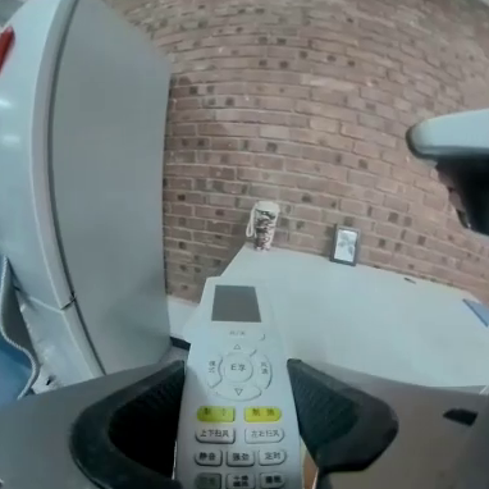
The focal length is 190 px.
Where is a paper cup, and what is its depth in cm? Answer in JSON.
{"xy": [261, 224], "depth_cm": 67.4}
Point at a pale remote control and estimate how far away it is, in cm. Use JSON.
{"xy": [234, 328], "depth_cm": 10.7}
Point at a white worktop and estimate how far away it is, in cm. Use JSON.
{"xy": [382, 318], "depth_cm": 42.8}
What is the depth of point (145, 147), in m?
0.576
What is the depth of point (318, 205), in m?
0.701
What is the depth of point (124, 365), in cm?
69.2
